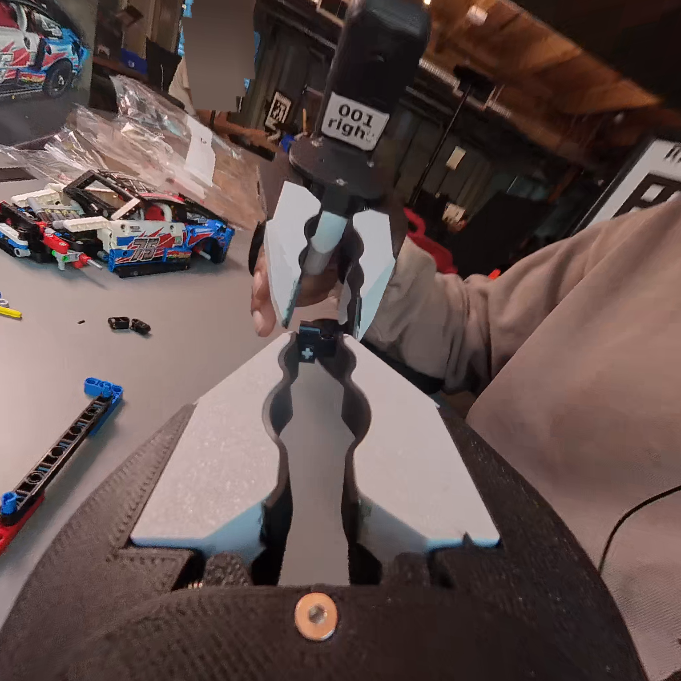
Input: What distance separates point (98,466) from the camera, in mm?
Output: Roughly 181 mm
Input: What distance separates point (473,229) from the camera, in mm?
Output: Roughly 1447 mm
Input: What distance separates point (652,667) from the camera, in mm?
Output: Roughly 160 mm
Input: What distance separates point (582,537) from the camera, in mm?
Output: Roughly 214 mm
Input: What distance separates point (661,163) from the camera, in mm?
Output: Roughly 683 mm
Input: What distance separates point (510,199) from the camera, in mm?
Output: Roughly 1372 mm
